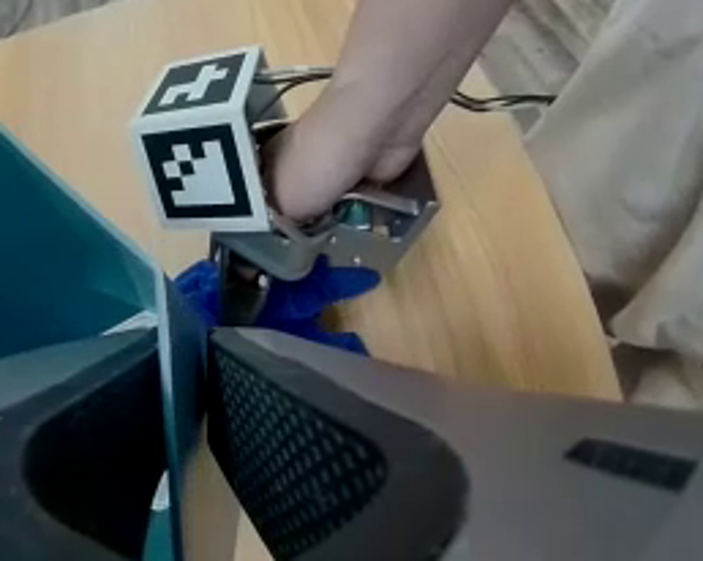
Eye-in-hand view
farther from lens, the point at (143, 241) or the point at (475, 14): point at (143, 241)
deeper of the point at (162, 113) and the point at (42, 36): point at (42, 36)
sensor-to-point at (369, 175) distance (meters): 0.225
